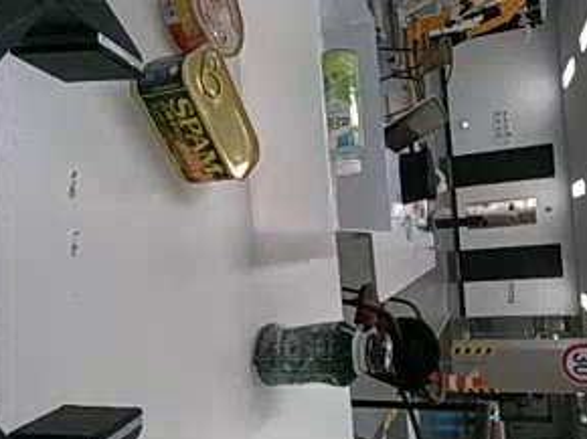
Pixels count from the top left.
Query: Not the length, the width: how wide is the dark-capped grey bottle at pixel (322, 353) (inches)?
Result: 2.2 in.
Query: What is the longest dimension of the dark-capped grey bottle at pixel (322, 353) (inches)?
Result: 5.4 in.
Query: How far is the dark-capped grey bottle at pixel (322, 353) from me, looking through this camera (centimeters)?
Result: 41.9 cm.
